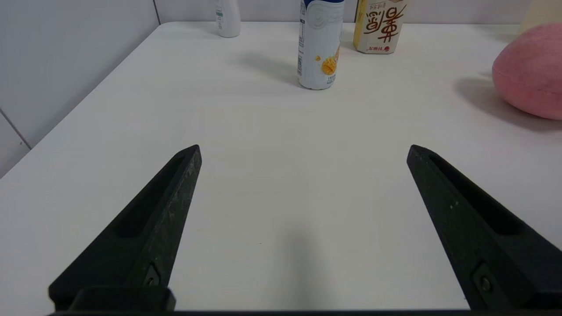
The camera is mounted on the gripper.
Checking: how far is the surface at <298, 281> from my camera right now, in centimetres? 18.6cm
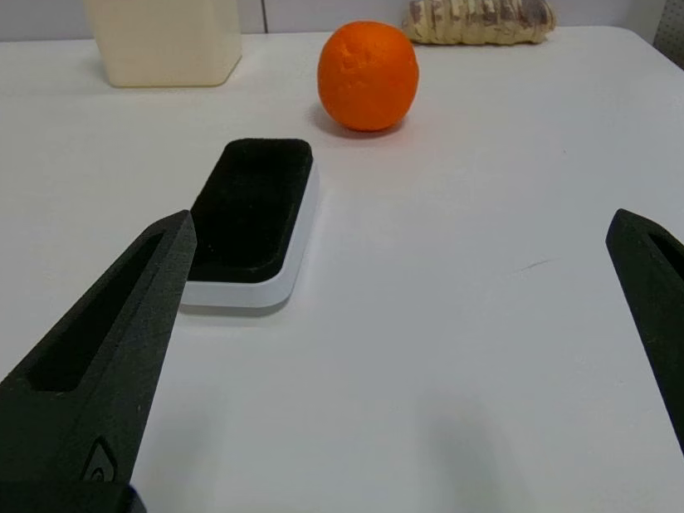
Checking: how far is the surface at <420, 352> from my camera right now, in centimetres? 23.9cm
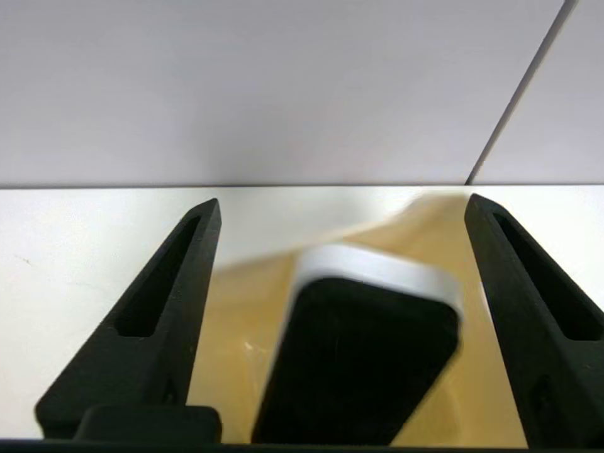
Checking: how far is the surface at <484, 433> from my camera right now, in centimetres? 21.8cm
